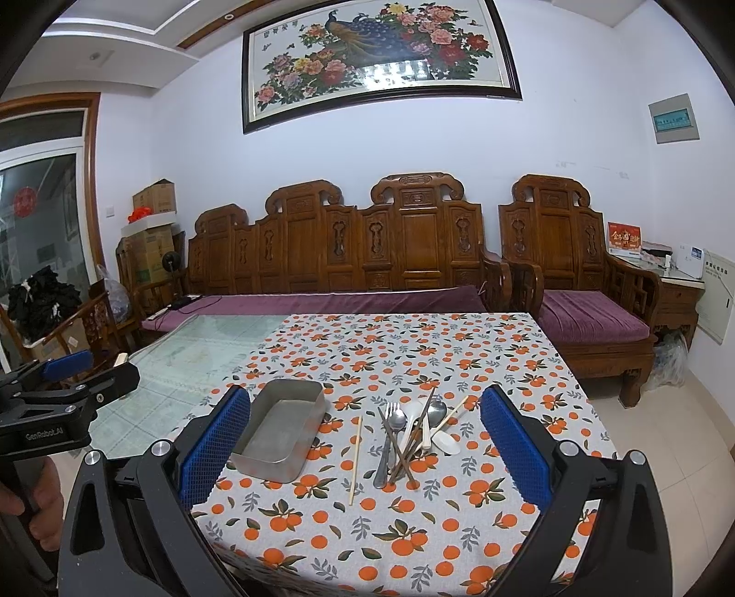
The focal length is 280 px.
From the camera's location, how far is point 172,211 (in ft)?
5.905

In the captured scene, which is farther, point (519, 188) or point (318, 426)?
point (519, 188)

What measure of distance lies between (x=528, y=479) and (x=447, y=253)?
1.504 meters

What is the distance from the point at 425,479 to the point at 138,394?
2.490 ft

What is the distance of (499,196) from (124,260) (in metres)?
2.625

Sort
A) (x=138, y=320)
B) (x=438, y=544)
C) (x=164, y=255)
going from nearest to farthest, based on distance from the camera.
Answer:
(x=438, y=544)
(x=138, y=320)
(x=164, y=255)

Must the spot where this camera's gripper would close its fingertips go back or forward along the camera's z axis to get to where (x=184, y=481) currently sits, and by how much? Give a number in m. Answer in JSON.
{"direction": "back", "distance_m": 0.070}

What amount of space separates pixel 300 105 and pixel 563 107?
167.4 cm

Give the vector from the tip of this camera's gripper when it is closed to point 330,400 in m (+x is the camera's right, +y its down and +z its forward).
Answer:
(-0.074, 0.147, 0.422)

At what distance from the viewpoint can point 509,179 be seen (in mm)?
1335

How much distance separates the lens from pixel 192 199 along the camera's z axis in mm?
1844

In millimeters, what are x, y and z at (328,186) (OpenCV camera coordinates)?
(-223, -737, 1566)

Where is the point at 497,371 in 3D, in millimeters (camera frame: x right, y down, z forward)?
(295, 137, 579)

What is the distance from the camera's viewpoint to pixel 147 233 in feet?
5.246

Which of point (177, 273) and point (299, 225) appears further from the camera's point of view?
point (177, 273)

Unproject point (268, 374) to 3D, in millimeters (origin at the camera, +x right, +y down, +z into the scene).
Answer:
(-243, 158, 660)

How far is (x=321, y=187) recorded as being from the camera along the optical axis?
1574 mm

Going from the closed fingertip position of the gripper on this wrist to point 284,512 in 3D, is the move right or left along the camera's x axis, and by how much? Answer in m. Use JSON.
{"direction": "left", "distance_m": 0.115}

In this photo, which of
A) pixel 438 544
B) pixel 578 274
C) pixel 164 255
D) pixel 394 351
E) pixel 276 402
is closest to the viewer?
pixel 438 544

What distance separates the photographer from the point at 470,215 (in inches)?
55.72

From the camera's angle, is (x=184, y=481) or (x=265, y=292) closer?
(x=184, y=481)

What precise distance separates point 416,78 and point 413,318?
1440 mm

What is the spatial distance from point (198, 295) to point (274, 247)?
76.5 cm

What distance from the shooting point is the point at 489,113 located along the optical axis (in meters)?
1.232

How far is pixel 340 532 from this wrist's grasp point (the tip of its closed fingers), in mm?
292

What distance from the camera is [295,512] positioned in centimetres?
30.9

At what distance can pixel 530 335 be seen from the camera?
70.0 cm
